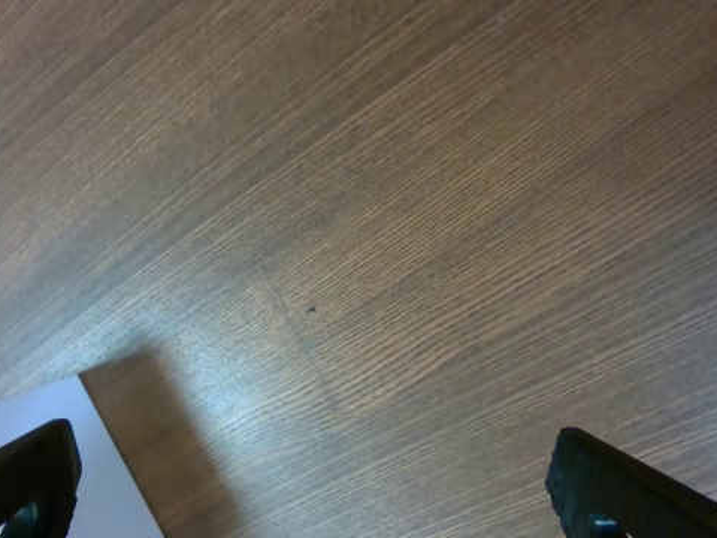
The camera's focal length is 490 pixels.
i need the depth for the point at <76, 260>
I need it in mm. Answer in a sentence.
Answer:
Its depth is about 314 mm.
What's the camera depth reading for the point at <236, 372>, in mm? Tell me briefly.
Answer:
Estimated at 292 mm.
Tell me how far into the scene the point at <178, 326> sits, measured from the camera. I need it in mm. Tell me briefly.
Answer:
Around 299 mm.
